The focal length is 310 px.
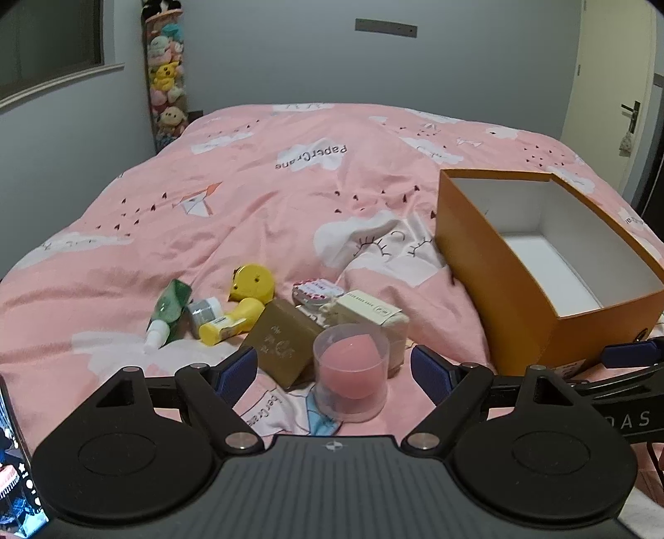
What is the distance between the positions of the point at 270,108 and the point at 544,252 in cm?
119.2

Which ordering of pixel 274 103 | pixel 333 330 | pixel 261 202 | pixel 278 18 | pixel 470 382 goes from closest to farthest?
1. pixel 470 382
2. pixel 333 330
3. pixel 261 202
4. pixel 278 18
5. pixel 274 103

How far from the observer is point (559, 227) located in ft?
1.329

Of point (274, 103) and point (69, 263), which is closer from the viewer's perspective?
point (69, 263)

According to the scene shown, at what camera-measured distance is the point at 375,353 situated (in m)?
0.242

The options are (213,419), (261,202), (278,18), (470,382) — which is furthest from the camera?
(278,18)

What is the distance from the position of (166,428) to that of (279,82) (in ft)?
7.497

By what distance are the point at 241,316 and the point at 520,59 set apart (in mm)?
2696

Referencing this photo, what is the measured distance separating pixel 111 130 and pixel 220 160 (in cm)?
136.5

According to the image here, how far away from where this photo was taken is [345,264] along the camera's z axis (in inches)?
16.55

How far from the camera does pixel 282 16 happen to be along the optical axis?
1505 mm

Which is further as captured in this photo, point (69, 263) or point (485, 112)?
point (485, 112)

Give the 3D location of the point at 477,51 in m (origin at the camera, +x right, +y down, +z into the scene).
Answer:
(1.066, -1.672, 1.651)

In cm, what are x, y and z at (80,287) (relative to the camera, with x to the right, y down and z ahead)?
(-28.1, 1.2, 25.9)

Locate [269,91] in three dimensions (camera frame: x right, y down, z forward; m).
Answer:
(-0.450, -1.311, 1.874)

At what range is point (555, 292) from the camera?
0.354 meters

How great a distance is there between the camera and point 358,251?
17.23 inches

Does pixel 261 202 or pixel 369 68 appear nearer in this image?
pixel 261 202

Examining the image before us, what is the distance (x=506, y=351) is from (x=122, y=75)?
222.0 cm

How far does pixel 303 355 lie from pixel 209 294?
0.171 m

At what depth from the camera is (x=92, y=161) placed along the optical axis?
1218mm

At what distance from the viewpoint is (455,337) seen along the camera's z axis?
0.933ft

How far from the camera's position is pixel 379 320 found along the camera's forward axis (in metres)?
0.253
